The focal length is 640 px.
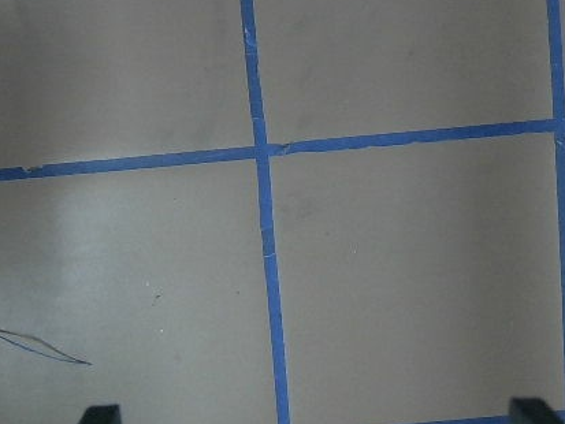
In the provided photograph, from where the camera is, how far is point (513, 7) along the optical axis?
1.629ft

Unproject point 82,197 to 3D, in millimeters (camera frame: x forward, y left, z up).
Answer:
(506, 160, 12)

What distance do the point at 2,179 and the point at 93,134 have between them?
0.082 metres

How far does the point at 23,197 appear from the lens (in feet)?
1.655

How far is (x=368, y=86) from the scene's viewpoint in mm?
501

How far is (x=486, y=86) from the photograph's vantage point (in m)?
0.504

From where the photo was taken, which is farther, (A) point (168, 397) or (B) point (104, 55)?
(A) point (168, 397)

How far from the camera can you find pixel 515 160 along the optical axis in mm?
512

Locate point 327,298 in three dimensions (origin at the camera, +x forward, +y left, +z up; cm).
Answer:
(52.2, -3.7, -7.0)

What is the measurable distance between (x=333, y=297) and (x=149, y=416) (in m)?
0.181

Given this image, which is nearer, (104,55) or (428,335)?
(104,55)

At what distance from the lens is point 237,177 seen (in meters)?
0.507

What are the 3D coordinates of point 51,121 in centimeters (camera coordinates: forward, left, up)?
(49.7, 18.3, 7.2)

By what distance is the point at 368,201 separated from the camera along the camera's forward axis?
1.682 ft

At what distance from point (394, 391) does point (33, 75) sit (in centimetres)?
38.7

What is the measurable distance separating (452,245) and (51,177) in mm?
326

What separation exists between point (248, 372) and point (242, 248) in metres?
0.104

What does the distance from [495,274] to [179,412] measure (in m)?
0.282

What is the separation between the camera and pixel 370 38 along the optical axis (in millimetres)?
496

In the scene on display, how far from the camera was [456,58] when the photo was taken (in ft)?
1.642
